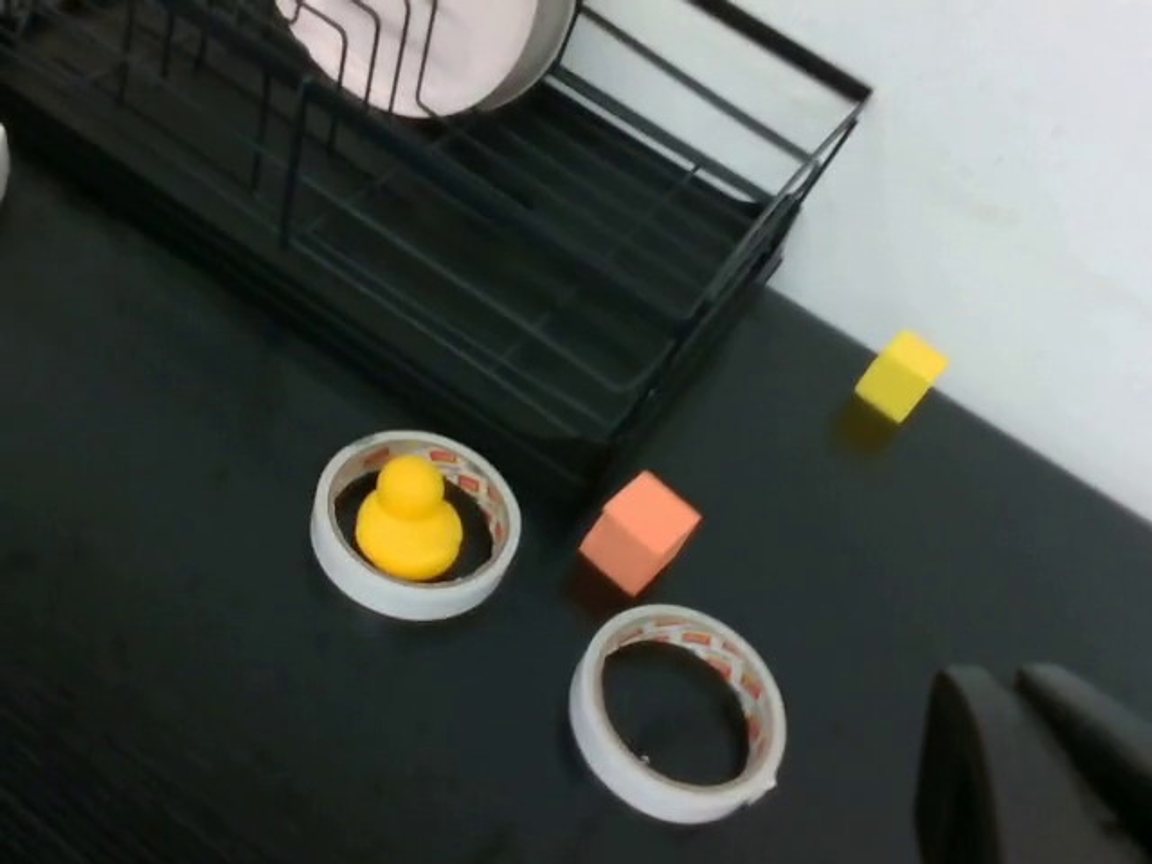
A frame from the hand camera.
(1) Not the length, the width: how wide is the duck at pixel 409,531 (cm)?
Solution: Approx. 4.8 cm
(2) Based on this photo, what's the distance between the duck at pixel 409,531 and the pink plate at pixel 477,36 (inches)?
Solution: Approx. 13.2 in
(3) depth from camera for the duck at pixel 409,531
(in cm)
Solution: Approx. 49.7 cm
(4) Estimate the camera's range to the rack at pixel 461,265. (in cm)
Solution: Approx. 65.0 cm
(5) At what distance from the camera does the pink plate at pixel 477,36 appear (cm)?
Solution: Approx. 66.6 cm
